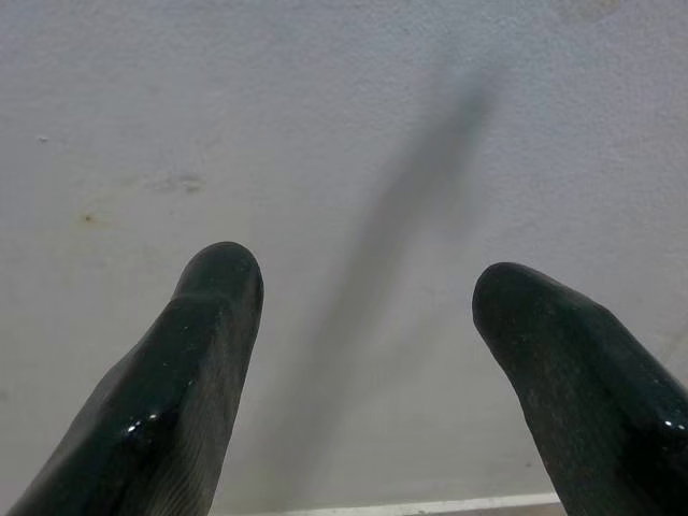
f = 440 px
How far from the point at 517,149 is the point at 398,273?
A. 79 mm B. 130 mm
B. 130 mm
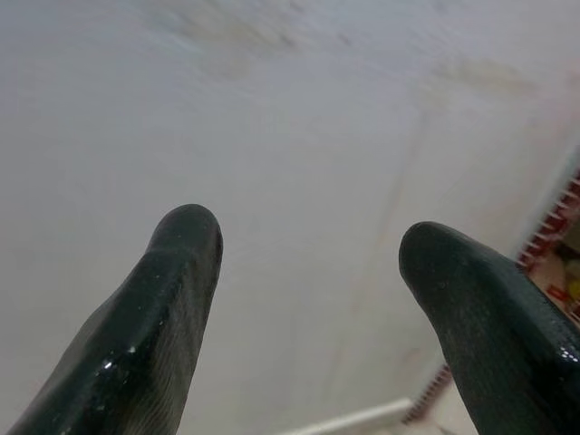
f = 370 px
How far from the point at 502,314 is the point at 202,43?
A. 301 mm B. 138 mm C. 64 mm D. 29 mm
A. 301 mm
